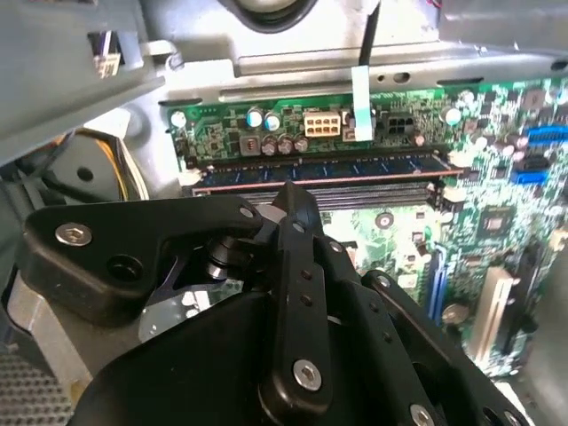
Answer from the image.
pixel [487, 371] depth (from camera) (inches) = 11.5
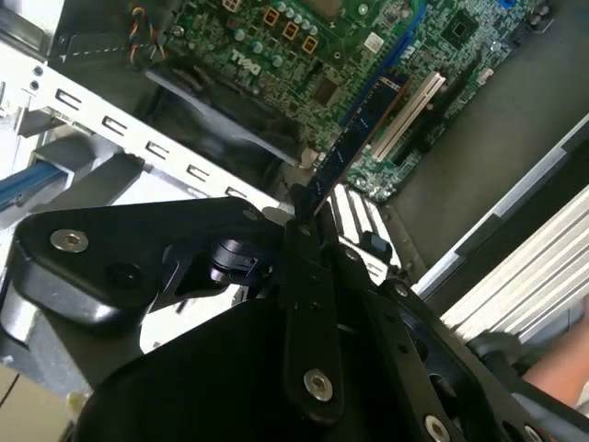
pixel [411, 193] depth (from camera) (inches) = 13.2
